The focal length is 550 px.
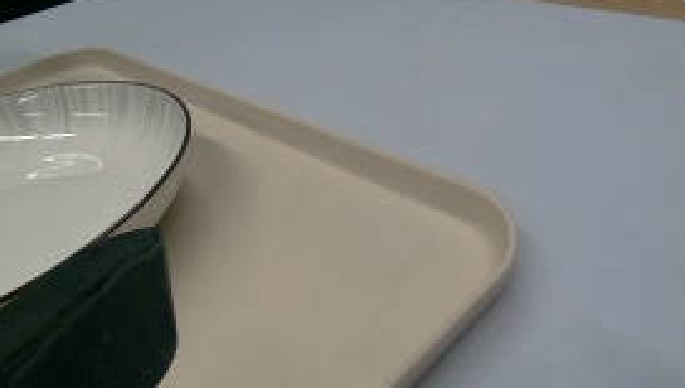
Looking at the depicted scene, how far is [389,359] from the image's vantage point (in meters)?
0.159

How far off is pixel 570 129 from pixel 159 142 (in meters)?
0.189

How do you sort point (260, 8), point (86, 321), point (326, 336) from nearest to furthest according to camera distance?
point (86, 321)
point (326, 336)
point (260, 8)

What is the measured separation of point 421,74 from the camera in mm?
315

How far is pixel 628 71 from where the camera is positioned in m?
0.279

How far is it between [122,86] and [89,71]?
0.474ft

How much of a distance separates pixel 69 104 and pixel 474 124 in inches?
7.97

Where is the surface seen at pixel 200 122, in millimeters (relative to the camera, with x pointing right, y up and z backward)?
(-76, 39, -304)

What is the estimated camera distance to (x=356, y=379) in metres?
0.156

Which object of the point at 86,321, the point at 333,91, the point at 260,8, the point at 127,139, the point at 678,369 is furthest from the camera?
the point at 260,8

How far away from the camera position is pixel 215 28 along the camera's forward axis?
1.431 ft

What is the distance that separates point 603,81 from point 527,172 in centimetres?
9.1

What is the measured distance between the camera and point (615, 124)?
9.46 inches

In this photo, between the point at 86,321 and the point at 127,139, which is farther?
the point at 127,139

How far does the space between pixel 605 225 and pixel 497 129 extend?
3.12 inches

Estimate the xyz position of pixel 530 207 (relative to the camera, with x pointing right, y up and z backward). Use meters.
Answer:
(0.072, -0.005, -0.205)

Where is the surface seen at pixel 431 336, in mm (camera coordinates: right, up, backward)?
(25, -39, -149)

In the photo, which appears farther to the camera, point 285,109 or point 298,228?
point 285,109

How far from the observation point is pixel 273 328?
177mm

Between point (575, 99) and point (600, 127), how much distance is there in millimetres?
28

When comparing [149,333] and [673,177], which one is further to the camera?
[673,177]

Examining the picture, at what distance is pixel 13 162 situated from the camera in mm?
292

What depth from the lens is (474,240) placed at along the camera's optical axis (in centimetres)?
19.1
